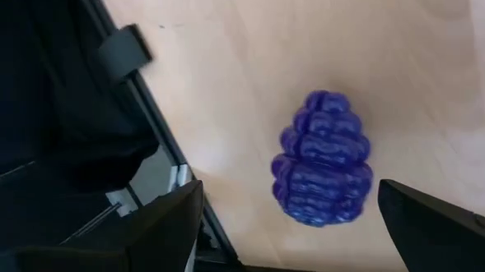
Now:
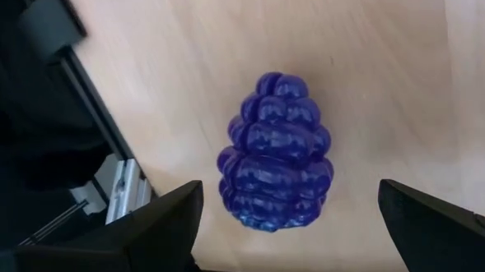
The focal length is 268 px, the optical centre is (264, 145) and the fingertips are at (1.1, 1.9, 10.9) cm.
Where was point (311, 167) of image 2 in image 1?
[354, 171]
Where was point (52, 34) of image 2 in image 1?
[123, 60]
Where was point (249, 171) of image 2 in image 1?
[303, 175]
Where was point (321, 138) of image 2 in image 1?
[363, 146]
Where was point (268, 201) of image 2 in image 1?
[319, 200]
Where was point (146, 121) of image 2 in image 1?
[200, 130]
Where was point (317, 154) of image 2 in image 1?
[360, 160]
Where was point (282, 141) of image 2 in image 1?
[330, 150]
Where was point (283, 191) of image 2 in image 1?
[332, 192]
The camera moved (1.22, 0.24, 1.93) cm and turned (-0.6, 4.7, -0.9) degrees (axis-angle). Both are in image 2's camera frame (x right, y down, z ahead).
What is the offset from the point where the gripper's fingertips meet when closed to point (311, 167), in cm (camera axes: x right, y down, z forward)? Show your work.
Same point in image 1: (354, 171)
Lens distortion: small
Corrected for the turn = (354, 171) rotated by (0.6, -4.7, 0.9) degrees = (330, 169)
Shift in x = 330 - 311 = 19 px
Pixels from centre = 330 - 264 = 66 px
Depth = (focal length * move right - pixels from centre * move ahead) / shift = (268 * 1.22 - 66 * 1.93) / 19 = (326.96 - 127.38) / 19 = 199.58 / 19 = 10.5 cm
Right of the camera = (x - centre x) * depth / focal length = (311 - 264) * 10.5 / 268 = 1.8 cm
Down from the camera = (y - centre y) * depth / focal length = (167 - 145) * 10.5 / 268 = 0.9 cm
From the fingertips = (right, down, depth) - fingertips = (1.8, 0.9, 10.5) - (1.1, 1.9, 10.9) = (0.7, -1.0, -0.4) cm
Is that point where the fingertips would close? maybe
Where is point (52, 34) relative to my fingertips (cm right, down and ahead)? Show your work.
Same point in image 1: (123, 60)
Lens distortion: small
Corrected for the turn = (123, 60) rotated by (0.6, -4.7, 0.9) degrees = (95, 50)
Shift in x = 95 - 52 = 43 px
Pixels from centre = 95 - 264 = -169 px
Depth = (focal length * move right - pixels from centre * move ahead) / shift = (268 * 1.22 - (-169) * 1.93) / 43 = (326.96 - (-326.17)) / 43 = 653.13 / 43 = 15.2 cm
Right of the camera ~ -12.2 cm
Down from the camera ~ -6.3 cm
From the fingertips = (right, down, depth) - fingertips = (-12.2, -6.3, 15.2) - (1.1, 1.9, 10.9) = (-13.3, -8.2, 4.3) cm
Is that point where the fingertips would close? no
